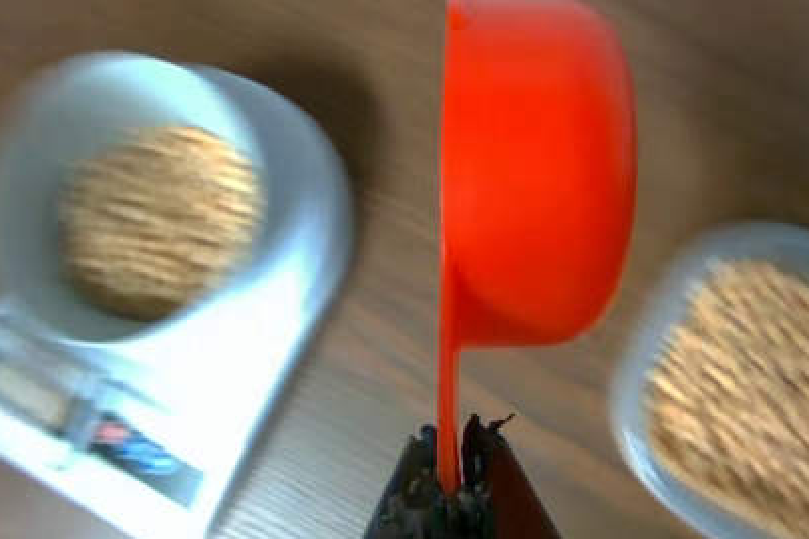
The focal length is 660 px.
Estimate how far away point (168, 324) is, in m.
0.248
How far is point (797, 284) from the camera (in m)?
0.261
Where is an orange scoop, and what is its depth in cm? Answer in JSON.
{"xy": [536, 89], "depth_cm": 9.9}
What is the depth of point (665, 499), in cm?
23.9
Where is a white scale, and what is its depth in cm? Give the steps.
Location: (119, 411)
Edges: (28, 472), (238, 76)
Span in pixels = √((238 - 28)² + (472 - 76)²) = 448 px
Real span ≈ 22.1 cm
Depth = focal length × real span / span in pixels = 660 × 22.1 / 448 = 32.6 cm
